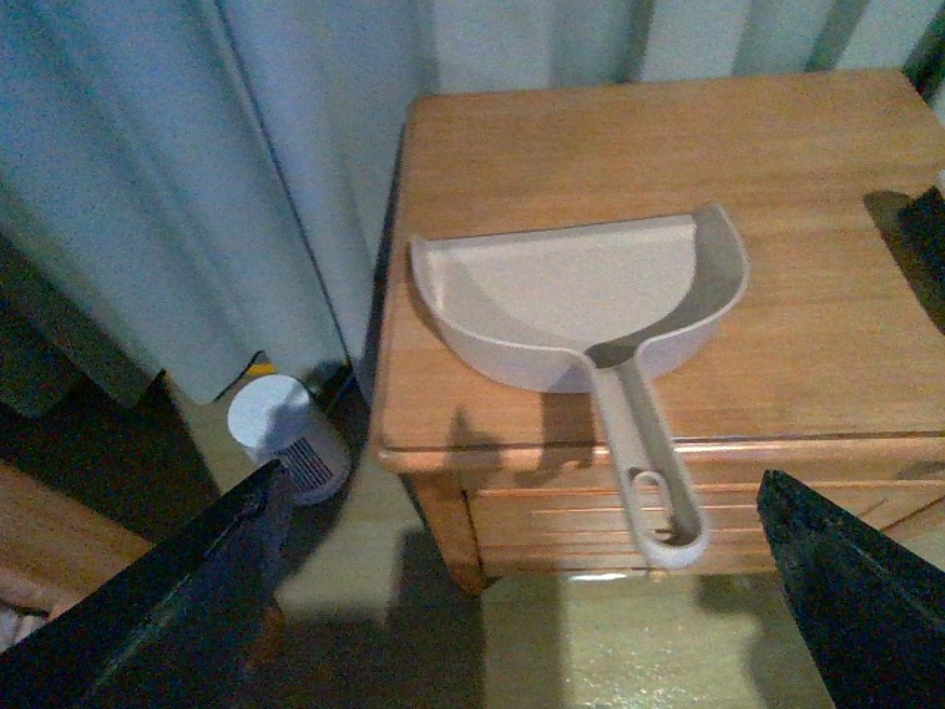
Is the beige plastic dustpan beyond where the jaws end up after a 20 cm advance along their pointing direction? yes
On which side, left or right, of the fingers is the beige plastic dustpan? That's right.
